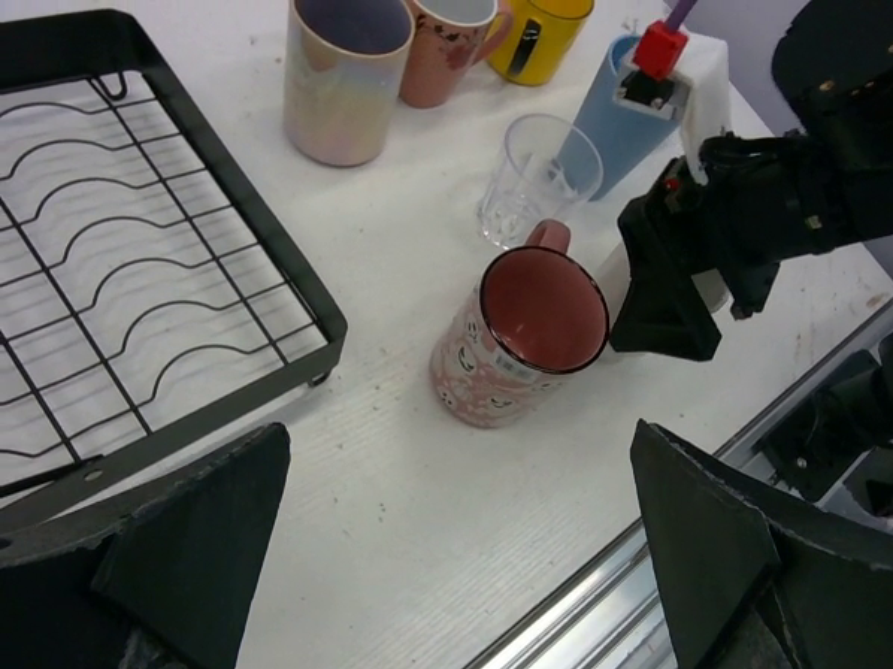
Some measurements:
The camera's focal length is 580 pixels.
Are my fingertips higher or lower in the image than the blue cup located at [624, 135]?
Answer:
Lower.
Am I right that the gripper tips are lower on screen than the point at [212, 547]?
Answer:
No.
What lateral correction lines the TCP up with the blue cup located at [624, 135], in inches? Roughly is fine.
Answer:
Right: 5 in.
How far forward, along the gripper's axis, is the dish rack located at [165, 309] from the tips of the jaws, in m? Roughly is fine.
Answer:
0.21 m.
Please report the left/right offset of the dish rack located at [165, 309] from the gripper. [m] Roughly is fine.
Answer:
Left: 0.21 m.
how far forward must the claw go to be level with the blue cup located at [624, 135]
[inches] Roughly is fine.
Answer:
15 in.
